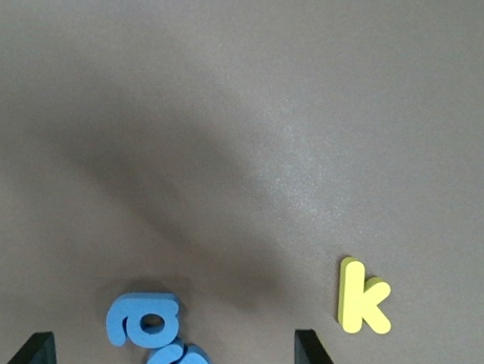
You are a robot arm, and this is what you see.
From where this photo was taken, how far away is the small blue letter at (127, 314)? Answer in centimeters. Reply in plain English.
Somewhere near 18 cm.

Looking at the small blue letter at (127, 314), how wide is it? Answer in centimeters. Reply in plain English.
It's about 3 cm across.

